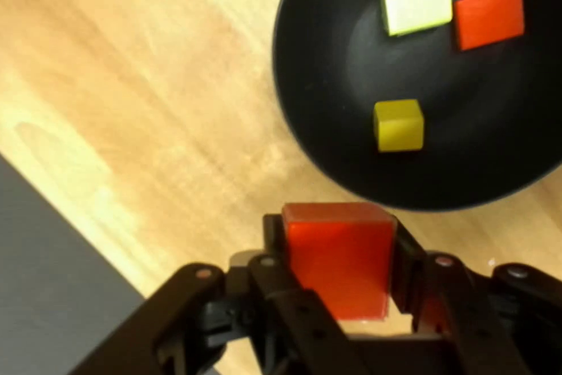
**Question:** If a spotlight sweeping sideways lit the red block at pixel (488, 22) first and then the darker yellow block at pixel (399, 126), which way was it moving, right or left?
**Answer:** left

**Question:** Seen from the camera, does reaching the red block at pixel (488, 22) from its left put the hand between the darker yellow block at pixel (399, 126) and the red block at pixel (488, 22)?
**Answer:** yes

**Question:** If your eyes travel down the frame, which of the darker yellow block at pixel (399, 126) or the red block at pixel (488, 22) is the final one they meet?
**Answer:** the darker yellow block

